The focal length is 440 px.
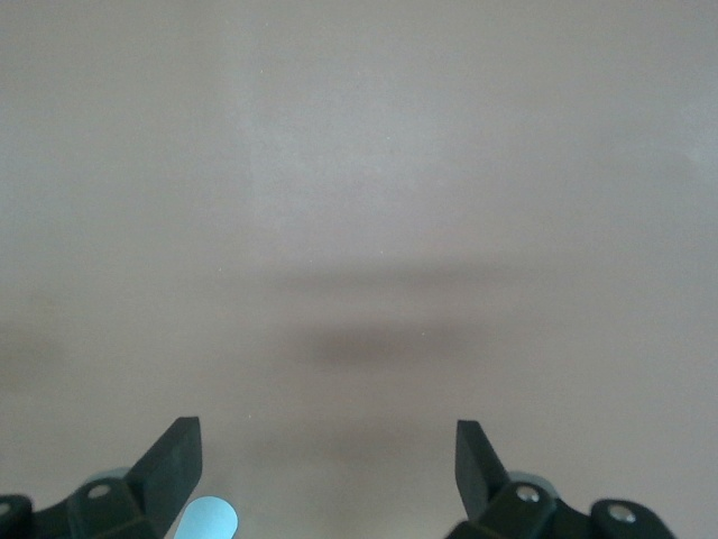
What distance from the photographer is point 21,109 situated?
51.6cm

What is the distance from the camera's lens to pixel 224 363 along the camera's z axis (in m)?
0.567

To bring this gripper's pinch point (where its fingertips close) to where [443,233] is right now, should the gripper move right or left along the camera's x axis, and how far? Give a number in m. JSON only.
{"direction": "right", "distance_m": 0.113}

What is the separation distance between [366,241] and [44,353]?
44.7 centimetres

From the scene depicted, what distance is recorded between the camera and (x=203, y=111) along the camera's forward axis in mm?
518

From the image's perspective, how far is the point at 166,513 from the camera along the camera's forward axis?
0.124 meters

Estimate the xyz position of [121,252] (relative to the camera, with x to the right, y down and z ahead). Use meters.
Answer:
(-0.303, -0.024, 0.544)

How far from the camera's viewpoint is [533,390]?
574 millimetres

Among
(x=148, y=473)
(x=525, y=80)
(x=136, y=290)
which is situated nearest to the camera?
(x=148, y=473)

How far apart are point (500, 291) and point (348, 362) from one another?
216 mm

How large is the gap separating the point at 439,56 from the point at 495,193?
17.5cm

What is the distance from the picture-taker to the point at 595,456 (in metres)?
0.589

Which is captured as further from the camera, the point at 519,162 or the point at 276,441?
the point at 276,441

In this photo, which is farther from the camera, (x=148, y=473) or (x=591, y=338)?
(x=591, y=338)

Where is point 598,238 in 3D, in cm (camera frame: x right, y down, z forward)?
(29.8, -4.1, 54.3)

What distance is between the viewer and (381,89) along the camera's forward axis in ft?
1.690

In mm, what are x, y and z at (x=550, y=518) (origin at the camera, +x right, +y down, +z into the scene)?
(43, 56, 98)

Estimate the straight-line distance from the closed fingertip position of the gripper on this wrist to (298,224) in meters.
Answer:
0.399

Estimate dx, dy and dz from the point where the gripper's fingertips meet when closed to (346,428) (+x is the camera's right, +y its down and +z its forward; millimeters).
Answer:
(-10, 151, 418)

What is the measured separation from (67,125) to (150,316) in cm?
25.1

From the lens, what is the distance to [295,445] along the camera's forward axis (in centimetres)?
58.6

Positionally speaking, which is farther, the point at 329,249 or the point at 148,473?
the point at 329,249

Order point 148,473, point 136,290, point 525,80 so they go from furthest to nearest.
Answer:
point 136,290 → point 525,80 → point 148,473

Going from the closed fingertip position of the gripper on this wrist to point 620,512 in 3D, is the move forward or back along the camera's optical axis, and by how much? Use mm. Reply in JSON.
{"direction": "back", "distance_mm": 69}

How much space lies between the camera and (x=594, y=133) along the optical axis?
1.716 feet

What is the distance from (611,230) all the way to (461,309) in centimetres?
21.2

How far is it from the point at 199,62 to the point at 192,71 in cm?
1.3
